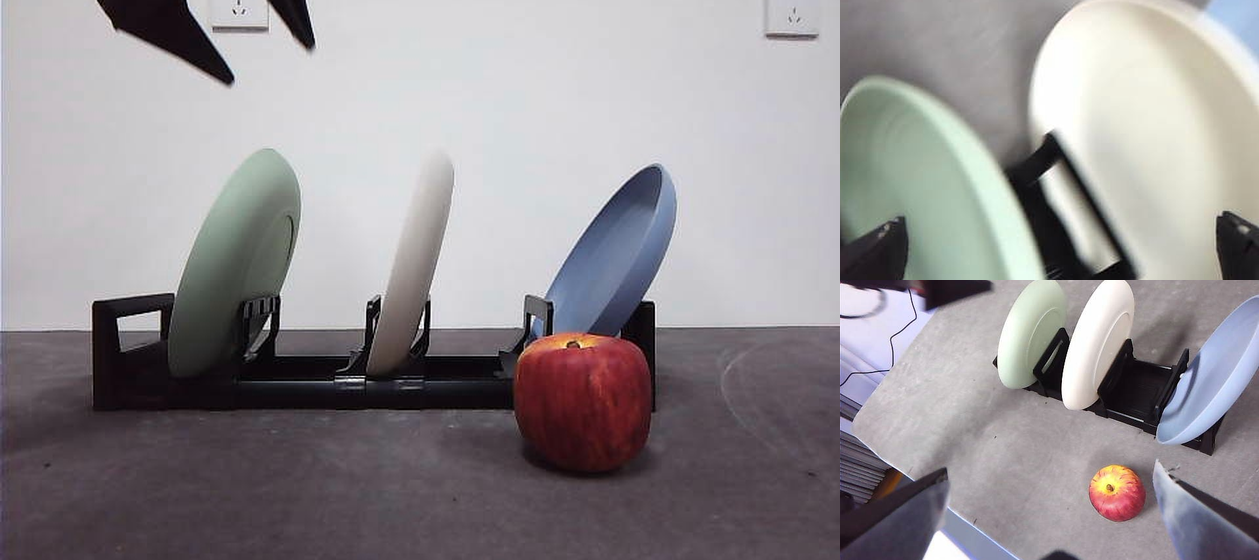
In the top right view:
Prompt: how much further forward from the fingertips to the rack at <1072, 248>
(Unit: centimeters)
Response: approx. 18.2cm

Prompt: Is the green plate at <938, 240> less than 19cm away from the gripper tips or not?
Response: yes

